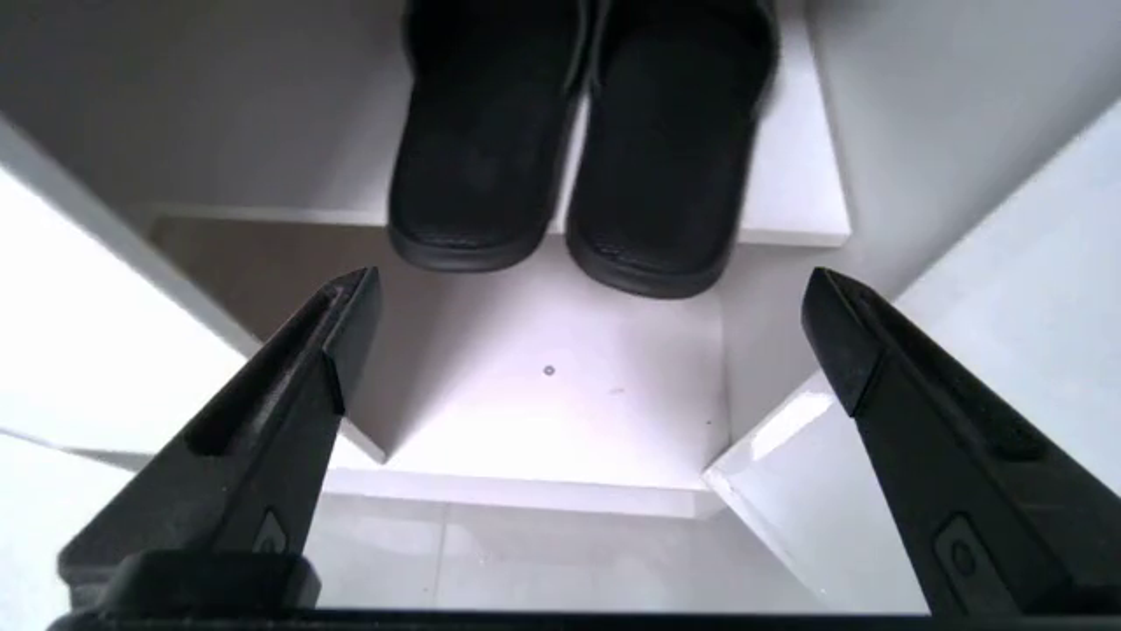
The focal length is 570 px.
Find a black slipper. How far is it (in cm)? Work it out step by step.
Location: (687, 51)
Endpoints: (588, 124), (749, 158)
Size in pixels = √((749 - 588)² + (158 - 124)²) = 165 px
Real size ≈ 6.8 cm
Distance from the camera = focal length · real size / size in pixels = 570 · 6.8 / 165 = 23.5 cm
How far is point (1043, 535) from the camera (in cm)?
6.6
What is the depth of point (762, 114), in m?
0.255
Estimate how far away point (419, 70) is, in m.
0.255
